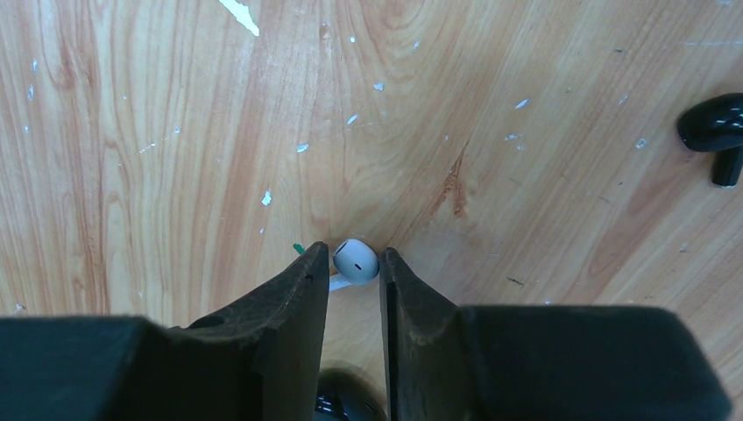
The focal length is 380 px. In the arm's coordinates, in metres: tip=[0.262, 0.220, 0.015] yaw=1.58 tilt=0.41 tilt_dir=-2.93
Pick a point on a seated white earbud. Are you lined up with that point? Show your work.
Seated white earbud: at (354, 256)
Going straight down, the gripper lands at: (352, 253)
Offset right in the picture ≈ 0.001 m
Offset up in the picture ≈ -0.001 m
Picture right, in the arm's axes = (cos(yaw), sin(yaw)) = (cos(1.58), sin(1.58)) = (-0.009, 1.000)
Picture up, in the arm's axes = (-sin(yaw), cos(yaw)) = (-1.000, -0.009)
Move = offset right · picture right + offset up · picture up = 0.001 · (-0.009, 1.000) + (-0.001) · (-1.000, -0.009) = (0.001, 0.001) m
Target = tip + move = (0.262, 0.220) + (0.001, 0.001) = (0.263, 0.221) m
Distance to move = √(0.001² + 0.001²) = 0.001 m
Lined up (within 0.02 m)? 0.001 < 0.02, so yes
